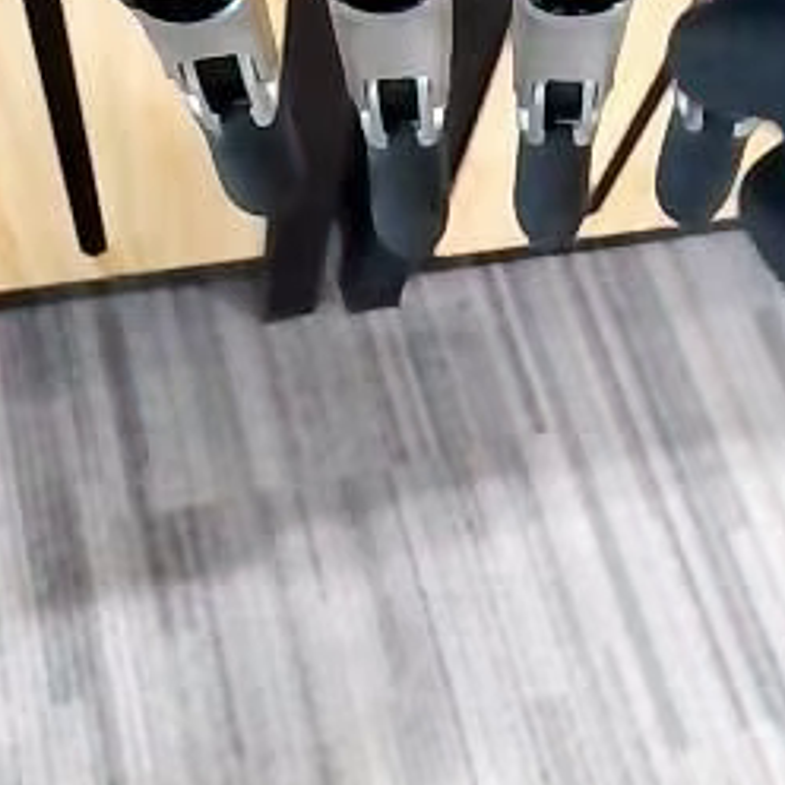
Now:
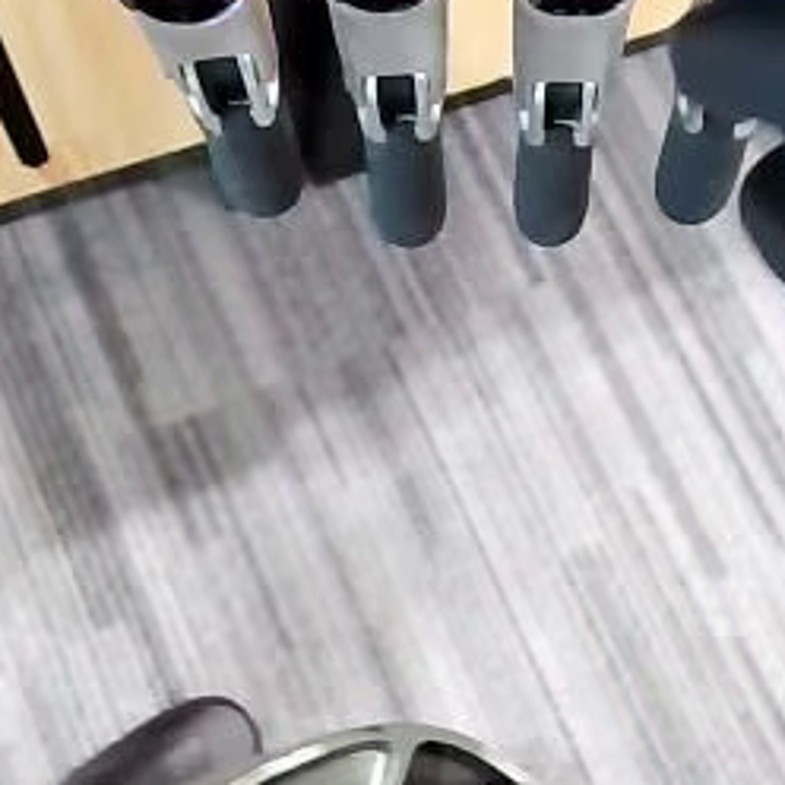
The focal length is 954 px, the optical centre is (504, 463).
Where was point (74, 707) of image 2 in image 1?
[13, 781]
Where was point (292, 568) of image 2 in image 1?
[258, 672]
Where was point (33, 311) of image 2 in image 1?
[59, 387]
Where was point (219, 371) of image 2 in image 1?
[224, 469]
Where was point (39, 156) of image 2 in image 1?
[98, 247]
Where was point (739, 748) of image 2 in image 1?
out of view
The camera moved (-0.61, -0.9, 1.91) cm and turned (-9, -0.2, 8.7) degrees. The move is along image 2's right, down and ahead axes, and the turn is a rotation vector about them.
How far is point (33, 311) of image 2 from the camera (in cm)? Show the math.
Match in image 1: (59, 387)
Lens distortion: small
With the camera's turn undone = (59, 387) rotated by (9, 0.2, -8.7) degrees = (36, 304)
Disparity in y = 304 - 311 = -7 px, too small to triangulate
Depth by eye: about 65.8 cm
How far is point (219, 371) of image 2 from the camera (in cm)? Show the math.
Match in image 1: (224, 469)
Lens distortion: small
With the camera's turn undone = (224, 469) rotated by (9, 0.2, -8.7) degrees = (218, 361)
Disparity in y = 361 - 371 = -10 px
Pixels from centre = 361 - 463 = -102 px
Depth = (focal length * move down - pixels from centre * move ahead) / disparity = (954 * (-0.9) - (-102) * 1.91) / (-10) = (-858.6 - (-194.82)) / (-10) = -663.78 / (-10) = 66.4 cm
